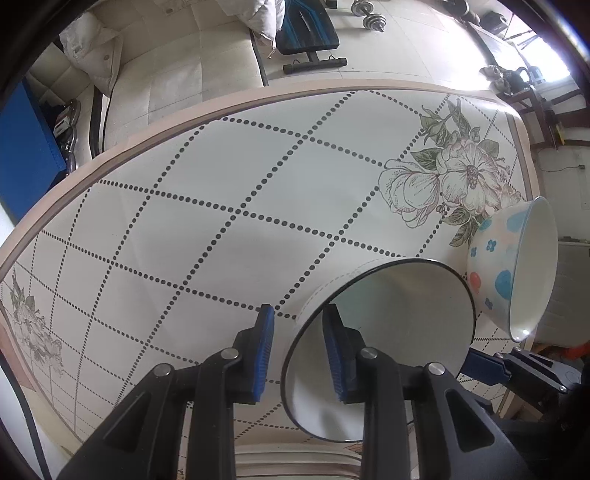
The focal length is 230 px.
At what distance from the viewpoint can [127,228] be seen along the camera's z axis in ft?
0.40

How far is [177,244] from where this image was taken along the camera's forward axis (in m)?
0.13

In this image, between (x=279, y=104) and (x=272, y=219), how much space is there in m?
0.07

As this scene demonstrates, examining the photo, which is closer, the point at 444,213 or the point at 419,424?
the point at 419,424

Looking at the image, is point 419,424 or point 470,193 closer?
point 419,424

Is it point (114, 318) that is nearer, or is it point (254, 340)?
point (254, 340)

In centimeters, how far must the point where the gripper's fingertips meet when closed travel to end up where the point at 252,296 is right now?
2.8

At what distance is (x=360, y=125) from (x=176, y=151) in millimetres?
119

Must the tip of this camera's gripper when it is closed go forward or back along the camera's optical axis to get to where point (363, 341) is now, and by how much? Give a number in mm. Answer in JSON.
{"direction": "back", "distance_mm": 43}

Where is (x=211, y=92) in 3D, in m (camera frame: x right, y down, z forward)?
(-0.175, -0.332, 0.363)

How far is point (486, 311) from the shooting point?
0.12 m

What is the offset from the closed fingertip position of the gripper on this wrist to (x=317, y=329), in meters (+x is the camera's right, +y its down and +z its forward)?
(0.013, 0.011, -0.003)

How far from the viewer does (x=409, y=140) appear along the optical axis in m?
0.13

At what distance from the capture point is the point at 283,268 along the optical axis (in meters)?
0.14

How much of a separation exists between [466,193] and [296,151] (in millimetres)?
140

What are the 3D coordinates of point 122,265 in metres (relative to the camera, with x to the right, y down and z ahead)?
(-0.121, 0.010, 0.124)

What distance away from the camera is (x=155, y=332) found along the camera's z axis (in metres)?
0.13

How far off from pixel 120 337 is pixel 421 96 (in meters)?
0.31

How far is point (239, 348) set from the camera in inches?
3.32

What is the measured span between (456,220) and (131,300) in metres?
0.25

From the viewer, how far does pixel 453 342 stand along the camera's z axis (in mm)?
101

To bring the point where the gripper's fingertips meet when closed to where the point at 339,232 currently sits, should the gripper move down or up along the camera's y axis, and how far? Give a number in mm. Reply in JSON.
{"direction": "up", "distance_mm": 46}

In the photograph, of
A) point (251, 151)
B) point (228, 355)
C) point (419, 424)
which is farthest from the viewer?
point (251, 151)

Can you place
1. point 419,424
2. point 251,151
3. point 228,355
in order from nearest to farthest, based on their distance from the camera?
point 419,424 < point 228,355 < point 251,151

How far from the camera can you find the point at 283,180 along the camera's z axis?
12.9cm

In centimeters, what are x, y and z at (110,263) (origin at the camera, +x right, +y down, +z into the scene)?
(-13.3, 0.8, 12.3)

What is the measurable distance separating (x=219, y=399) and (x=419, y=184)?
0.17 meters
